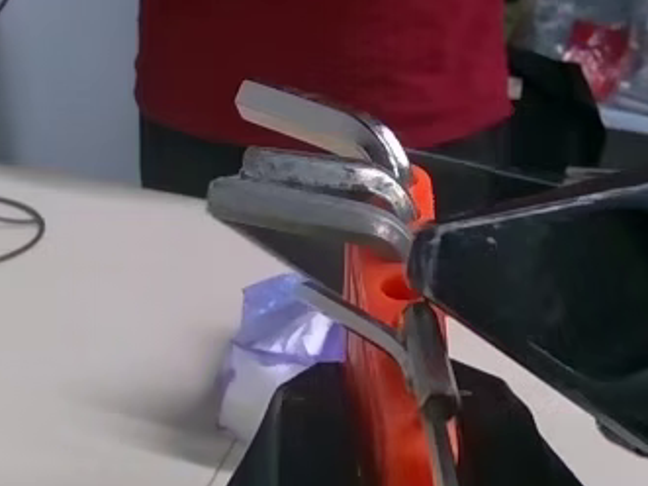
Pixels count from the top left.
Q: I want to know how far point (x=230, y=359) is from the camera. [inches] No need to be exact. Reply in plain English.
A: Roughly 15 inches.
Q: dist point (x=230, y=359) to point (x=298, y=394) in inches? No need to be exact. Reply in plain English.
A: Roughly 12 inches in a straight line.
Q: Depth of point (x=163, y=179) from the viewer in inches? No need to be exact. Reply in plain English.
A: Its depth is about 31 inches.
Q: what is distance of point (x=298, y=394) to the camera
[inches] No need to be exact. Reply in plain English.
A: Its depth is about 3 inches.
